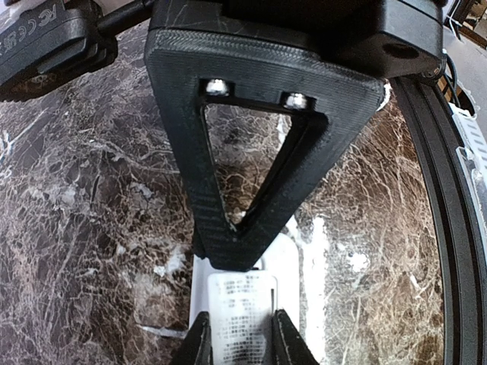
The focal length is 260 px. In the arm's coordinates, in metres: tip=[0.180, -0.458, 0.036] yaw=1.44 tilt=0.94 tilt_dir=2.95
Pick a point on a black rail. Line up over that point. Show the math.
Black rail: at (449, 228)
Going straight down, the gripper lands at: (243, 321)
Error right in the image ≈ 0.155 m
Error up in the image ≈ 0.044 m
Image right, in the arm's axes = (cos(yaw), sin(yaw)) = (cos(1.44), sin(1.44)) = (0.130, 0.991)
Image up, in the arm's axes = (-sin(yaw), cos(yaw)) = (-0.991, 0.130)
Move = error right × image right + error up × image up = 0.155 × (0.130, 0.991) + 0.044 × (-0.991, 0.130) = (-0.023, 0.159) m
Target = tip + move = (0.180, -0.458) + (-0.023, 0.159) = (0.157, -0.299) m
Distance to move = √((-0.023)² + 0.159²) = 0.161 m
Lined up before the move (within 0.02 m)? 0.161 ≥ 0.02, so no
